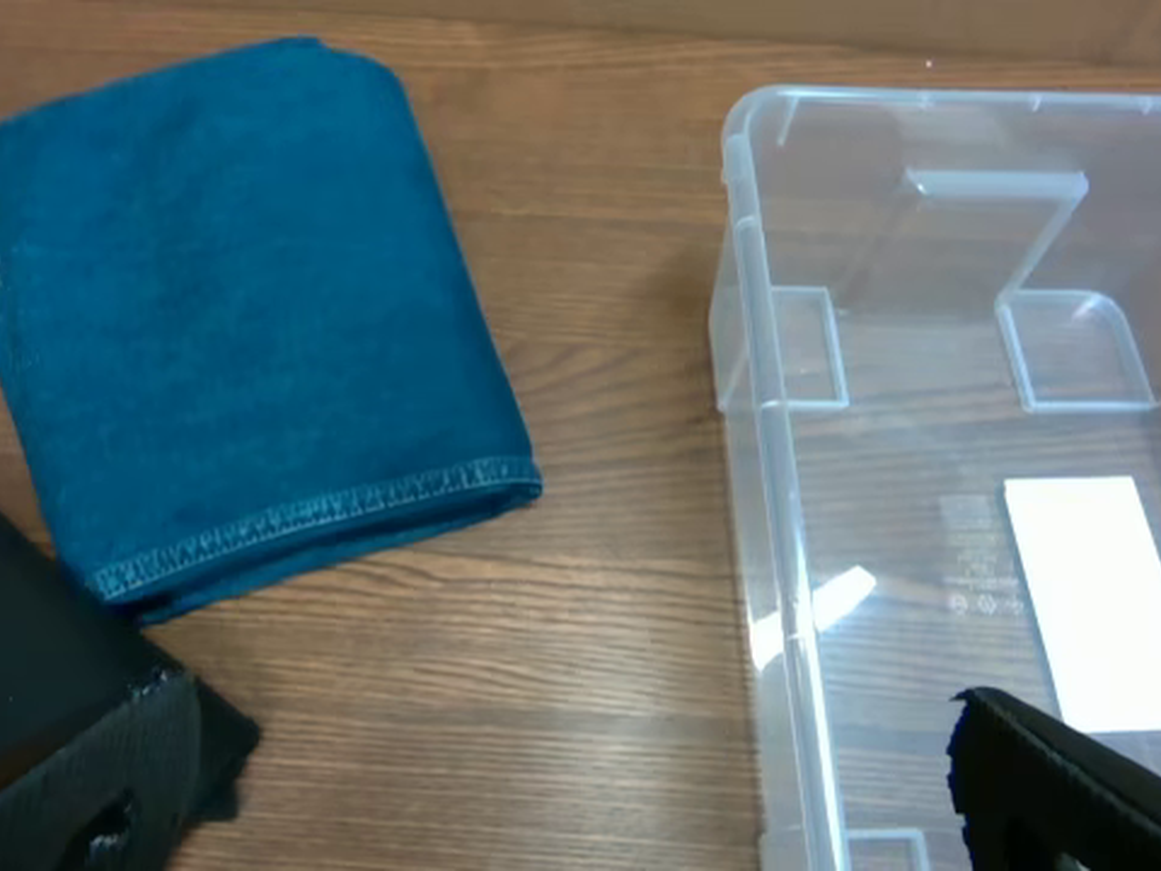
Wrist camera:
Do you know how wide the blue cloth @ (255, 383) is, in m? Around 0.225 m across.
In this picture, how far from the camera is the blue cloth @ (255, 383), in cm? Estimated at 35.7 cm.
